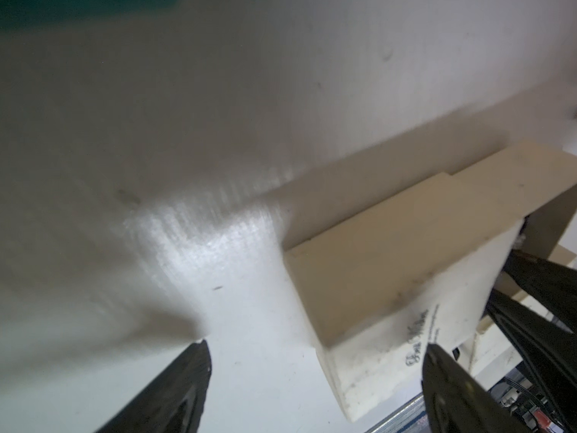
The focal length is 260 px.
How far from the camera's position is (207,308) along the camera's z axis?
0.330ft

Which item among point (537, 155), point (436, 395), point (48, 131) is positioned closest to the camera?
point (48, 131)

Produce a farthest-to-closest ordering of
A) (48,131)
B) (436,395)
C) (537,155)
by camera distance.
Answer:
1. (537,155)
2. (436,395)
3. (48,131)

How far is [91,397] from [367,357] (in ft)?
0.329

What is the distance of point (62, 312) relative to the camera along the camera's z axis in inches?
3.19

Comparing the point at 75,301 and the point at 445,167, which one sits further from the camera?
the point at 445,167

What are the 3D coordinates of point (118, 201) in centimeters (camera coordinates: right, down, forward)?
(-4.3, -0.4, 7.1)

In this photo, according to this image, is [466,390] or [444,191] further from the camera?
[444,191]

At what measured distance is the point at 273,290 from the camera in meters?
0.109

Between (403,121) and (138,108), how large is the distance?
0.080 meters

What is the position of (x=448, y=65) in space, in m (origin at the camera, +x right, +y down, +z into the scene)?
(0.055, -0.049, 0.082)

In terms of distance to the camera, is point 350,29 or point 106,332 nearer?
point 350,29

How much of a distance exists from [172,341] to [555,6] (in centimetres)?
18.7

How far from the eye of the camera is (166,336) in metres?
0.100

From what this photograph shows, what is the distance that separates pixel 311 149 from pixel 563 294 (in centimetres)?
14.1

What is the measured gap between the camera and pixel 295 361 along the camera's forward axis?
0.144 metres

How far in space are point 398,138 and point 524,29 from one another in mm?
61

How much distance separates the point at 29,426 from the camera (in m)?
0.098

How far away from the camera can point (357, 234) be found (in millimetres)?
92

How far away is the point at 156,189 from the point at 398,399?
0.303 meters

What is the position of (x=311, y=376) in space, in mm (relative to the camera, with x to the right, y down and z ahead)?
(15, 93, 160)

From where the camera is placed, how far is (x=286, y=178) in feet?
0.275

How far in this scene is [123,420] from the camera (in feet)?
0.216
